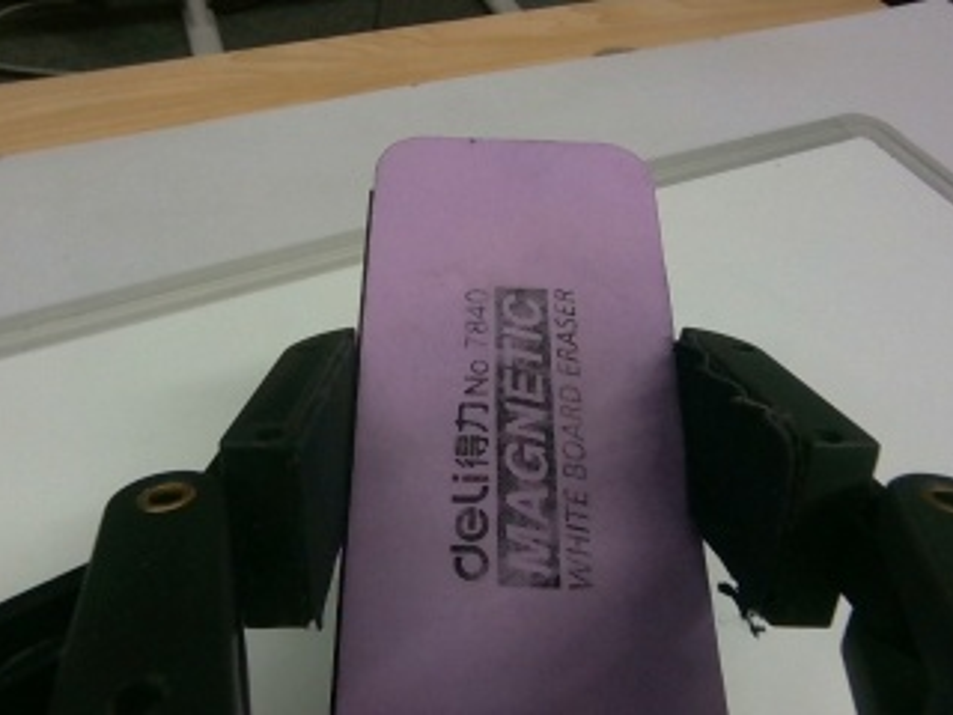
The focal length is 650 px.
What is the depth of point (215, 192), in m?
0.28
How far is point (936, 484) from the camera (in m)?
0.07
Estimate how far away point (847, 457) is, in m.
0.07
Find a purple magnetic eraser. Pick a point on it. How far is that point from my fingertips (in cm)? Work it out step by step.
Where the fingertips would meet: at (510, 400), depth ≈ 11.4 cm
Purple magnetic eraser: at (528, 594), depth ≈ 7.8 cm
Ahead = object depth - fingertip depth = 7.8 - 11.4 = -3.6 cm
Right of the fingertips ≈ -0.1 cm
Down from the fingertips ≈ 2.1 cm
Distance = sqrt(ahead^2 + right^2 + down^2) = sqrt((-3.6)^2 + (-0.1)^2 + 2.1^2) = 4.2 cm
